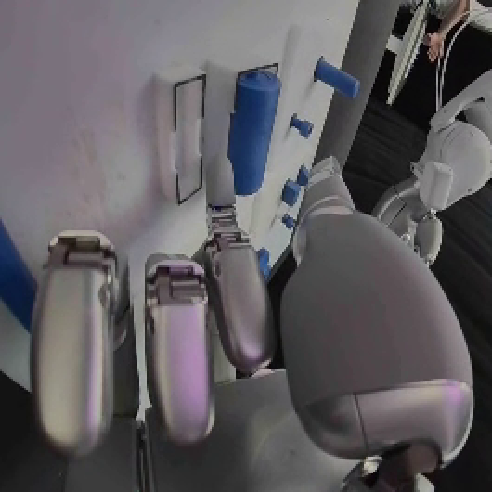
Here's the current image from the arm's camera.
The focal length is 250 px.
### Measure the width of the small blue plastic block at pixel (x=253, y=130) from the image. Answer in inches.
Best guess: 0.9 inches.

